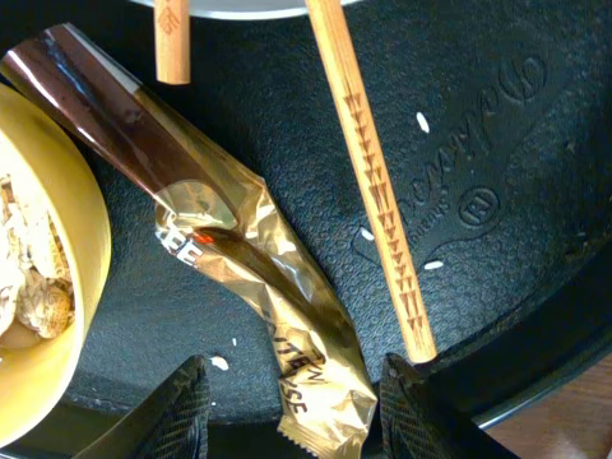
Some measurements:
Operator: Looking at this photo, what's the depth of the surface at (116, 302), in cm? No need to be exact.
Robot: 15 centimetres
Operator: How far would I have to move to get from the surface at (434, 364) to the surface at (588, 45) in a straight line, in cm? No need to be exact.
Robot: 12 centimetres
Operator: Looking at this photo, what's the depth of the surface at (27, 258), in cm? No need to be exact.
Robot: 13 centimetres
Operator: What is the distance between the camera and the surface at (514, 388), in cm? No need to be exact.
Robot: 15 centimetres
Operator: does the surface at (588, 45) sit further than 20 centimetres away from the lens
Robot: nope
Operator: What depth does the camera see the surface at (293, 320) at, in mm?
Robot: 124 millimetres
